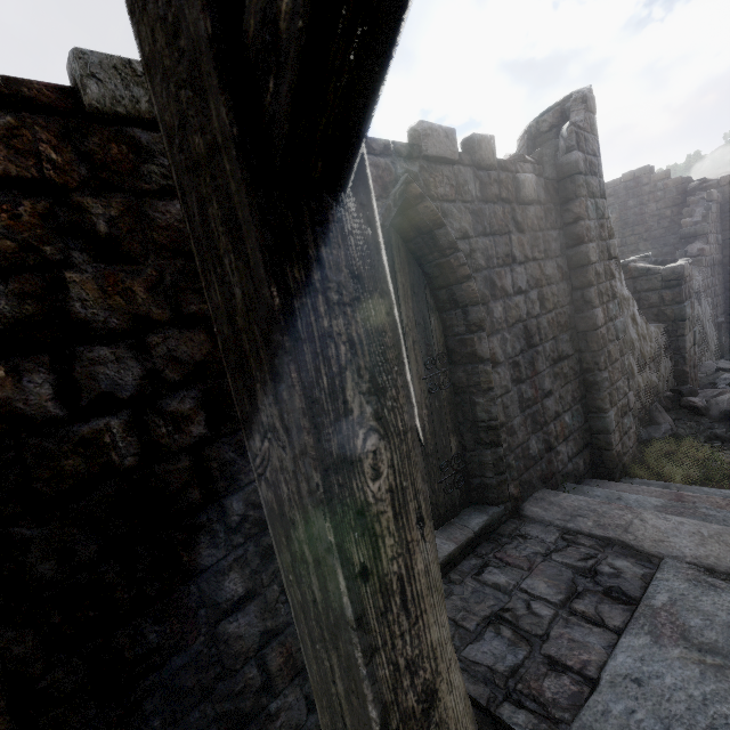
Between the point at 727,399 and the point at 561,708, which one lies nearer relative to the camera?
the point at 561,708

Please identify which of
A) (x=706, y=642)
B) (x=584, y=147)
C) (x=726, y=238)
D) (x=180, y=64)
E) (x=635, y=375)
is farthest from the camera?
(x=726, y=238)

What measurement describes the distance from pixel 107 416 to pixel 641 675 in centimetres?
415

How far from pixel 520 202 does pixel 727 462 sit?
6242 millimetres

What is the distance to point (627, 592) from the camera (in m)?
3.49

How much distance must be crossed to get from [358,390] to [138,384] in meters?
2.13

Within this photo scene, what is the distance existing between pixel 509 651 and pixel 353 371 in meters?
3.74

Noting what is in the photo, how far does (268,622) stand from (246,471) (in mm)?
1186

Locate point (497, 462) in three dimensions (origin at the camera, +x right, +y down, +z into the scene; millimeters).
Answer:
(1753, 1287, 4816)

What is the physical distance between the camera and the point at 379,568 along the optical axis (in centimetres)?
70

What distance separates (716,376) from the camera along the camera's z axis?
10.9 meters

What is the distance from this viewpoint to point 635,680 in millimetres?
2701

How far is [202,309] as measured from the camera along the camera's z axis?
2516 millimetres

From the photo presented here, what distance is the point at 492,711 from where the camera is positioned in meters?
2.75

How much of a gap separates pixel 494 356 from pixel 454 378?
23.9 inches

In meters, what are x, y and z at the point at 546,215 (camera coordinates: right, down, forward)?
(2.88, -2.37, 5.78)

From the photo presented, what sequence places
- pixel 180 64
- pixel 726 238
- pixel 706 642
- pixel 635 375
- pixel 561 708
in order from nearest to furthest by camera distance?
1. pixel 180 64
2. pixel 561 708
3. pixel 706 642
4. pixel 635 375
5. pixel 726 238

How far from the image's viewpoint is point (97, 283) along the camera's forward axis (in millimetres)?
2143

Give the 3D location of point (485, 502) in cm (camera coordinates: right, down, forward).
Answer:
(163, 187, 496)

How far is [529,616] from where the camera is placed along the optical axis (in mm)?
3455

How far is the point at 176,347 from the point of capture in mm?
2414

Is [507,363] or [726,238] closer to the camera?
[507,363]

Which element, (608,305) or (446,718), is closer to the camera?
(446,718)
